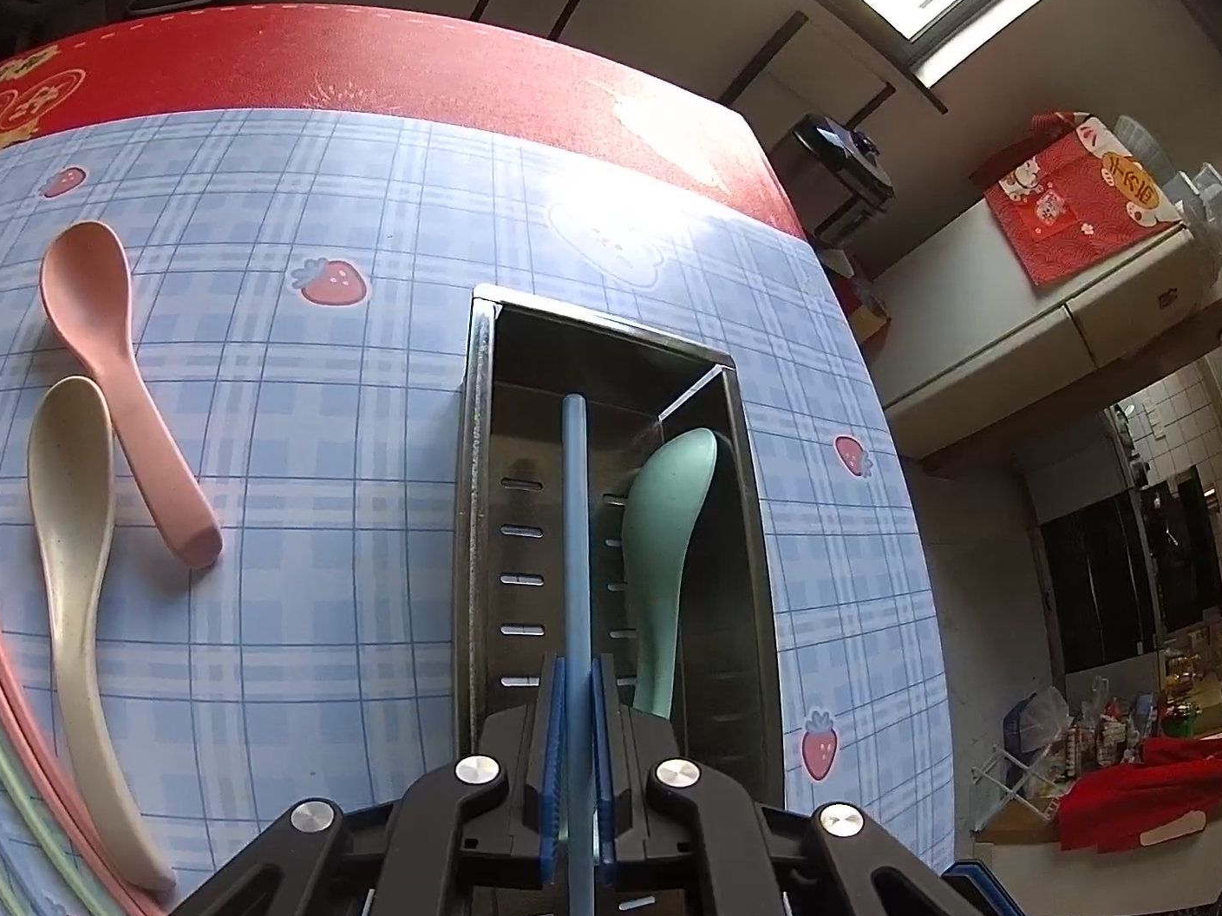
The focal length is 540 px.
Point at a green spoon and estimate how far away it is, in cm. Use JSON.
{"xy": [668, 492], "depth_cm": 16.5}
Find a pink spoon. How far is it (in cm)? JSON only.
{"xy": [181, 512], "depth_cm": 11.6}
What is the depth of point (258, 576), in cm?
13.4
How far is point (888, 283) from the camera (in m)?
1.351
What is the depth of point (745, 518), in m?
0.163
